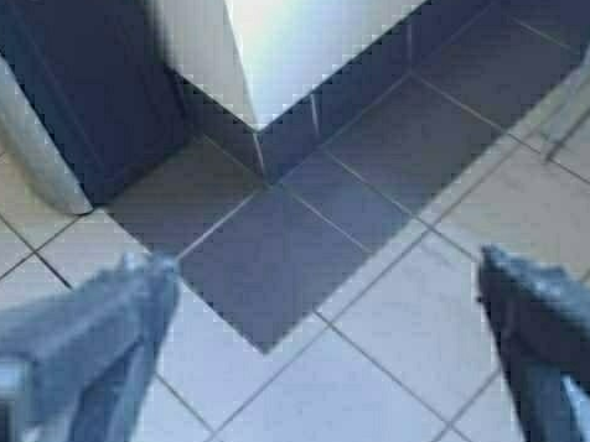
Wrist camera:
> camera to point column 5, row 247 distance pls
160 cm
> So how far away from us is point column 294, row 47 in this picture?
137 cm
> So how far away from us is point column 501, row 188 in this picture?
151 cm
> Would you say point column 355, row 250 lies more than 100 cm from where the camera is?
yes
> How much distance lies between point column 237, row 181 and point column 355, row 250, point to point?
29 cm
> Estimate how far from the lens point column 237, row 181 is.
161 cm
> what is distance of point column 588, row 94 to the camera
160 cm
